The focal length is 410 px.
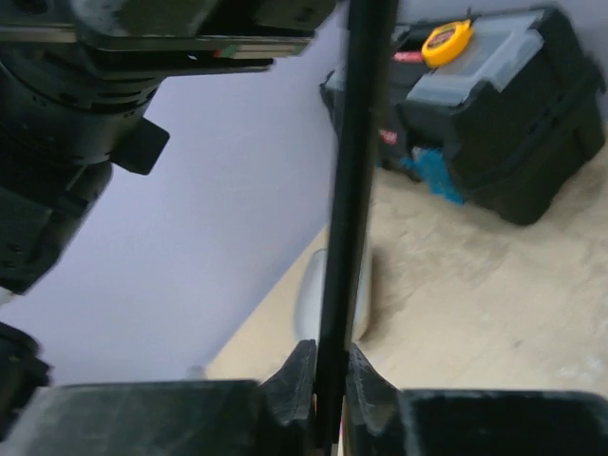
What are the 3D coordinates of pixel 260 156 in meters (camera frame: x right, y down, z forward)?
(-0.077, -0.131, 0.768)

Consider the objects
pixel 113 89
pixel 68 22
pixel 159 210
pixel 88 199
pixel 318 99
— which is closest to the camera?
pixel 68 22

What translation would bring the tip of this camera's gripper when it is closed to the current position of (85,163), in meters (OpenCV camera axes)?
(-0.107, -0.067, 0.047)

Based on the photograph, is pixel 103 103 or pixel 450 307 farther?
pixel 450 307

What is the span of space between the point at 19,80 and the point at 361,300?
1.621 feet

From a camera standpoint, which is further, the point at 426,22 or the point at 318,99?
the point at 318,99

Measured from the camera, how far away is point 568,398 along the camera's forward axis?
32 mm

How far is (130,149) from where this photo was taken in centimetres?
19.7

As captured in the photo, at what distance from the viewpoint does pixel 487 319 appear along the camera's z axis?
0.484 meters

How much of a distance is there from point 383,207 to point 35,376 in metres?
0.565

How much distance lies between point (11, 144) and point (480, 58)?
45.0 cm

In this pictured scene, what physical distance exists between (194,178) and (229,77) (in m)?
0.180

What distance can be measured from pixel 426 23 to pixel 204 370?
74.2 centimetres

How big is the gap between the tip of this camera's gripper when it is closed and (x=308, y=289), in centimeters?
56.0

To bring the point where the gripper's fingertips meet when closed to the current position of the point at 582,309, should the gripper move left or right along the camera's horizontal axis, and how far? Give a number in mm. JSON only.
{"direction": "right", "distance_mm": 289}

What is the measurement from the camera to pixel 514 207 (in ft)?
1.636

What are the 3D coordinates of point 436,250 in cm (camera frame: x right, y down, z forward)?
(20.0, 3.4, 60.7)

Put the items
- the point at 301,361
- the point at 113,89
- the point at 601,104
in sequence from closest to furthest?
1. the point at 301,361
2. the point at 113,89
3. the point at 601,104

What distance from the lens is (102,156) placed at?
191 millimetres

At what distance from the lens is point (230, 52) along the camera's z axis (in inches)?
4.16

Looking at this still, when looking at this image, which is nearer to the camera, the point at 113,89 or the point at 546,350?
the point at 113,89

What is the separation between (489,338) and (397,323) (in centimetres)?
13.8

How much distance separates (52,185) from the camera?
0.188 m

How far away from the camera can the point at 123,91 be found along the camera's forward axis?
5.96 inches

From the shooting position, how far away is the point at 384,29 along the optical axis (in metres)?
0.074

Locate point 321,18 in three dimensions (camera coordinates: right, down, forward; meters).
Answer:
(0.005, -0.053, 0.105)

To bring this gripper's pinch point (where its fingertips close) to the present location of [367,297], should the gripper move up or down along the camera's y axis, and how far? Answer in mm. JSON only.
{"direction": "down", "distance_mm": 63}
